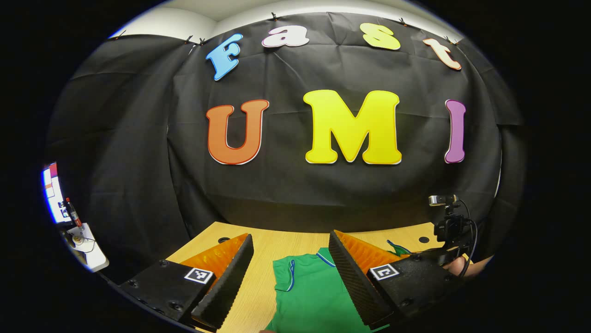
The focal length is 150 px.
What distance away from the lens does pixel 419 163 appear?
1.419 ft

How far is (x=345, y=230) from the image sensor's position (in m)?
0.555
